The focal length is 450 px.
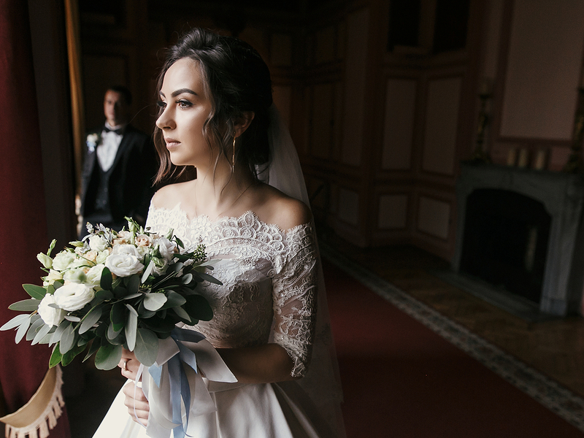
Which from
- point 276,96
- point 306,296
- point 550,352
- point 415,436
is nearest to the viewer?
point 306,296

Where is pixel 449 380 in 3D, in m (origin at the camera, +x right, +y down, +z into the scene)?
(1.06, 1.09, 3.03)

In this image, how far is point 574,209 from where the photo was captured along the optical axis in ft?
13.1

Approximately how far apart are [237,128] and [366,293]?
3559 mm

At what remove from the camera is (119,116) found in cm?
342

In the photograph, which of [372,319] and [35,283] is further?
[372,319]

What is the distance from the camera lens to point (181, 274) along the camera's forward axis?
3.22ft

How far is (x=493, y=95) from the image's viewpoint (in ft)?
16.4

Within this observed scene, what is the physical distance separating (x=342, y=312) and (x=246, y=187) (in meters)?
2.97

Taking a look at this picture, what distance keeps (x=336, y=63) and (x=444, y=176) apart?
247 cm

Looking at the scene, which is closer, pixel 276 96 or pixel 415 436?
pixel 415 436

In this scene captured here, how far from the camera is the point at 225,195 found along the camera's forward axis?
53.2 inches

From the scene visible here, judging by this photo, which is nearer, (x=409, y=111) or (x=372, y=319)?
(x=372, y=319)

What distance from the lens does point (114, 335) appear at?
893 mm

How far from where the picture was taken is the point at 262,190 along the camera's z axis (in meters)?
1.36

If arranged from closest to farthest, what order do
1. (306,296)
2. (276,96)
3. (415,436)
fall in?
1. (306,296)
2. (415,436)
3. (276,96)

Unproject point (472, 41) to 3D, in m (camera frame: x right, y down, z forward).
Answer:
(2.09, -2.05, 5.20)

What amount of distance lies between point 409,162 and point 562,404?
414cm

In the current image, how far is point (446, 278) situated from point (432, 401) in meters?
2.45

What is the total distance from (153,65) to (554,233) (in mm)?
5992

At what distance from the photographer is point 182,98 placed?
1.20 metres

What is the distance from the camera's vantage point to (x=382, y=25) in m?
5.82

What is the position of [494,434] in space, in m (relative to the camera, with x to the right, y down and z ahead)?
(1.12, 1.20, 2.49)
